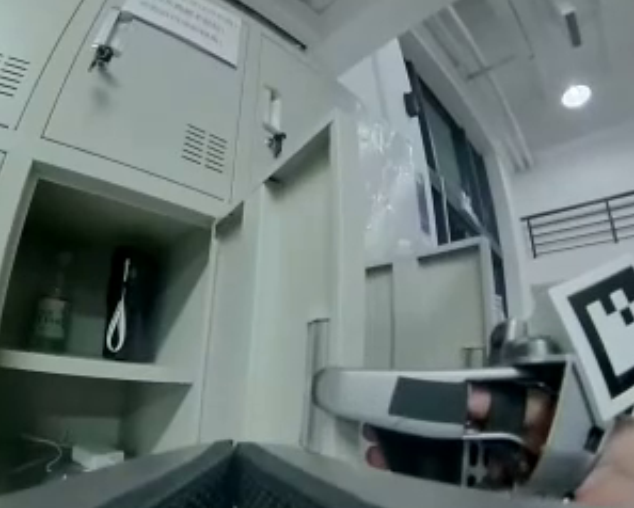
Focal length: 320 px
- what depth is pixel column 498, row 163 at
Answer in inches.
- Roughly 214.5 in.
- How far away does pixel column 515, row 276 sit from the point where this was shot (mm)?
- Roughly 4825 mm.
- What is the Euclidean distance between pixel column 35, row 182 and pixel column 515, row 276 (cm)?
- Roughly 566.8 cm.
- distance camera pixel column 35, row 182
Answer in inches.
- Roughly 10.6 in.
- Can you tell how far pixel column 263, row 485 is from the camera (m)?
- Roughly 0.083 m.
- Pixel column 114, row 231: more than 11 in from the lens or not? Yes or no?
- Yes.
